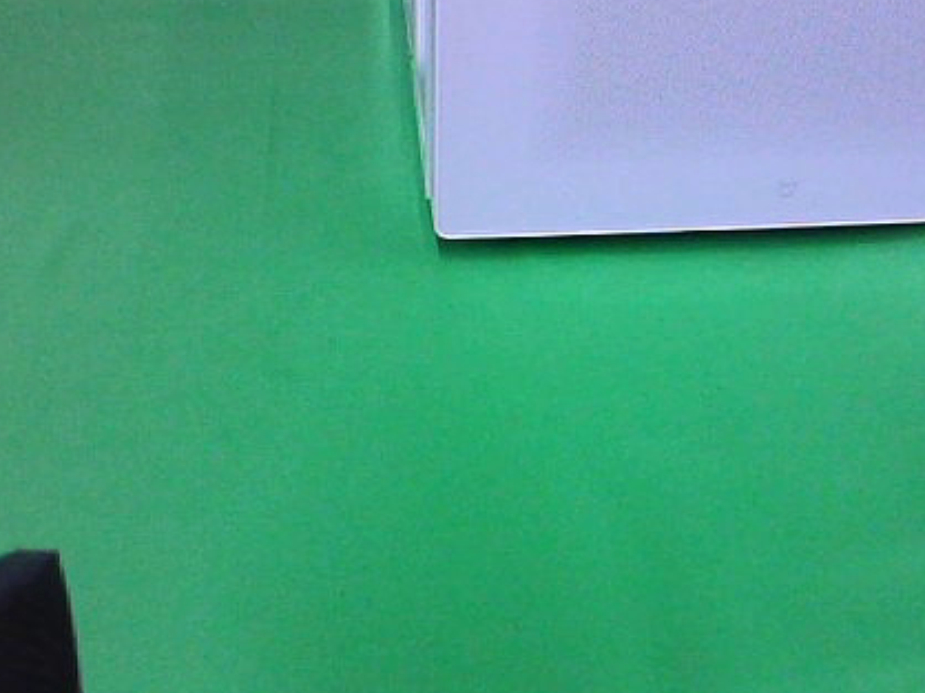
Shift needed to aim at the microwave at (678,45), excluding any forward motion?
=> 7 cm right and 3 cm up
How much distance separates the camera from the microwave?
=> around 45 cm
